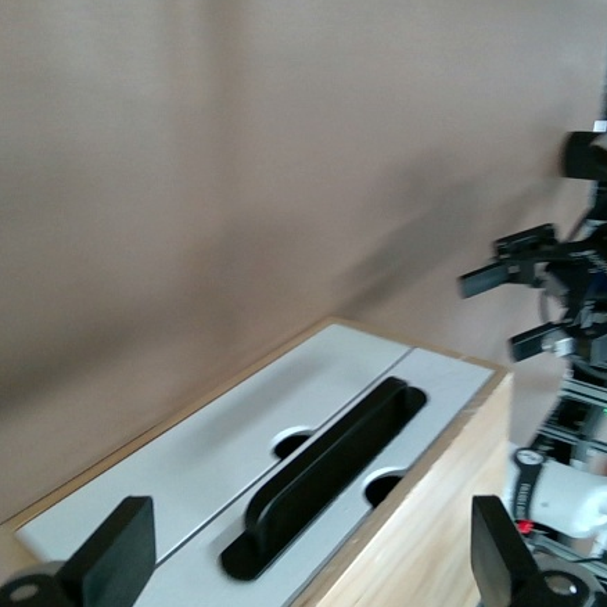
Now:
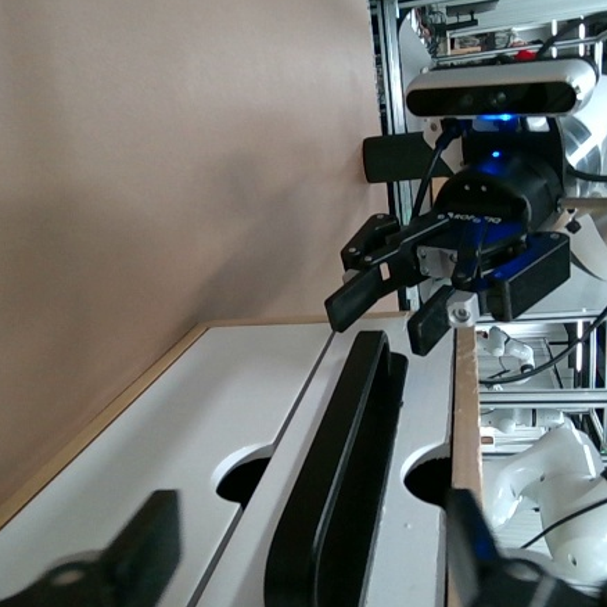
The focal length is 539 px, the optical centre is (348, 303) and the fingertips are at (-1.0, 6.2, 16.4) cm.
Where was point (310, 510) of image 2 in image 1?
[280, 484]
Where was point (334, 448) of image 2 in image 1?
[322, 448]
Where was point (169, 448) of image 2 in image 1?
[254, 416]
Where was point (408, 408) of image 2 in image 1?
[403, 436]
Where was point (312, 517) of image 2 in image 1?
[277, 489]
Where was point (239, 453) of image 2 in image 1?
[293, 429]
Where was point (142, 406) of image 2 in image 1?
[259, 377]
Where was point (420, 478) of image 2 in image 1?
[377, 486]
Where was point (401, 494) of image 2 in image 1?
[357, 491]
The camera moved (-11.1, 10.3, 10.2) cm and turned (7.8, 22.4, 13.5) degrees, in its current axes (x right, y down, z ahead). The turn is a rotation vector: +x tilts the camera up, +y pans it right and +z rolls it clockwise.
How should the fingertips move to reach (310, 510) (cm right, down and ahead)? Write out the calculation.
In image 1: (280, 484)
Lens distortion: small
Without the rotation = (280, 484) rotated by (-7.8, -22.4, -13.5) degrees = (98, 641)
Disparity in x = 98 - 310 = -212 px
Pixels from centre = 98 - 348 = -250 px
Depth = (focal length * move right - pixels from centre * move ahead) / disparity = (539 * (-11.1) - (-250) * 10.2) / (-212) = (-5982.9 - (-2550)) / (-212) = -3432.9 / (-212) = 16.2 cm
Right of the camera = (x - centre x) * depth / focal length = (310 - 348) * 16.2 / 539 = -1.1 cm
Down from the camera = (y - centre y) * depth / focal length = (510 - 303) * 16.2 / 539 = 6.2 cm
Offset = (right, down, depth) - fingertips = (-1.1, 6.2, 16.2) - (-1.0, 6.2, 16.4) = (-0.1, 0.0, -0.2) cm
If I closed now, would that point be between the fingertips? yes
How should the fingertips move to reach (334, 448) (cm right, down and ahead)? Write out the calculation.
In image 1: (322, 448)
Lens distortion: small
Without the rotation = (322, 448) rotated by (-7.8, -22.4, -13.5) degrees = (141, 578)
Disparity in x = 141 - 334 = -193 px
Pixels from centre = 141 - 348 = -207 px
Depth = (focal length * move right - pixels from centre * move ahead) / disparity = (539 * (-11.1) - (-207) * 10.2) / (-193) = (-5982.9 - (-2111.4)) / (-193) = -3871.5 / (-193) = 20.1 cm
Right of the camera = (x - centre x) * depth / focal length = (334 - 348) * 20.1 / 539 = -0.5 cm
Down from the camera = (y - centre y) * depth / focal length = (448 - 303) * 20.1 / 539 = 5.4 cm
Offset = (right, down, depth) - fingertips = (-0.5, 5.4, 20.1) - (-1.0, 6.2, 16.4) = (0.5, -0.8, 3.7) cm
If I closed now, would that point be between the fingertips? no
